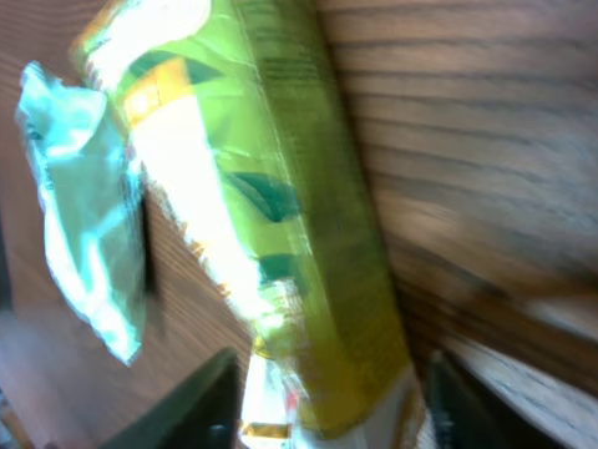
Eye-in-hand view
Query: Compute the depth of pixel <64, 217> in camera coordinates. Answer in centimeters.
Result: 17.2 centimeters
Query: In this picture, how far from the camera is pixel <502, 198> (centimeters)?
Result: 9.0 centimeters
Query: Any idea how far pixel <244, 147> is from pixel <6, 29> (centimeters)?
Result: 28.6 centimeters
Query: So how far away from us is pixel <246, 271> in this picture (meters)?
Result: 0.080 meters
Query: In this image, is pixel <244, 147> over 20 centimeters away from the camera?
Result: no
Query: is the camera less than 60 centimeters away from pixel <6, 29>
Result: yes
